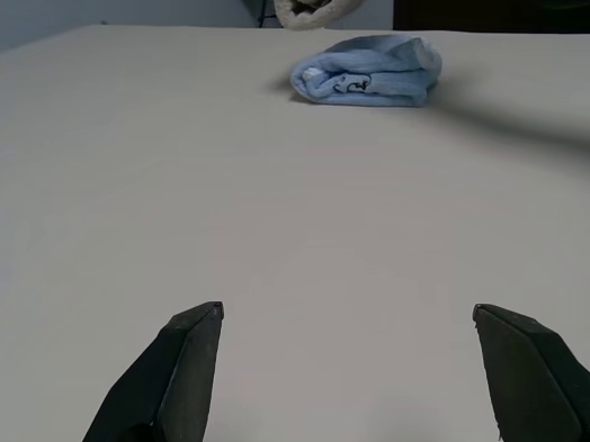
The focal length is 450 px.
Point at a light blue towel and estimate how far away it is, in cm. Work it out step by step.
Location: (365, 70)
Edge pixels: (293, 70), (440, 70)
Size in the image = 440 - 293 = 147 px
Actual size ≈ 16.3 cm
Depth = focal length · actual size / size in the image = 450 · 16.3 / 147 = 49.9 cm
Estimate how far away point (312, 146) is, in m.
0.423
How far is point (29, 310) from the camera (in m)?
0.275
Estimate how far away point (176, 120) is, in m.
0.506
